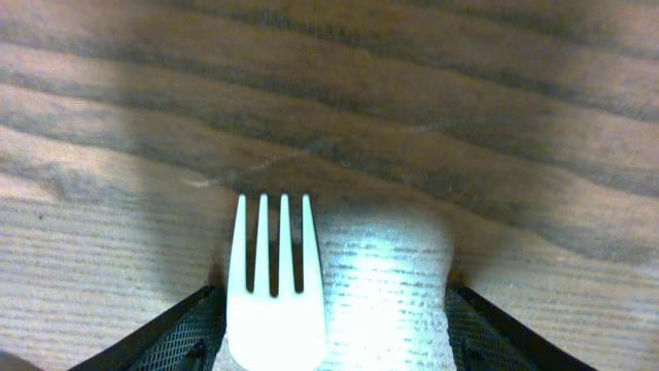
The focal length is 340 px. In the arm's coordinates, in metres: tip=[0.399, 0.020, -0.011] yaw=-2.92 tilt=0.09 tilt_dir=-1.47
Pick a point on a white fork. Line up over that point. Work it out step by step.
White fork: pixel (275, 325)
Where the gripper would land: (328, 304)
Offset right in the image ~ -0.014 m
Offset up in the image ~ 0.003 m
Image right, in the arm's axes = (cos(yaw), sin(yaw)) = (cos(-2.92), sin(-2.92)) = (-0.976, -0.220)
Image up, in the arm's axes = (-sin(yaw), cos(yaw)) = (0.220, -0.976)
Move = offset right * image right + offset up * image up = -0.014 * (-0.976, -0.220) + 0.003 * (0.220, -0.976) = (0.014, 0.000) m
New position = tip + move = (0.399, 0.020) + (0.014, 0.000) = (0.413, 0.020) m
Length of the move = sqrt(0.014**2 + 0.000**2) = 0.014 m
Lined up before the move (within 0.02 m)? 0.014 < 0.02, so yes
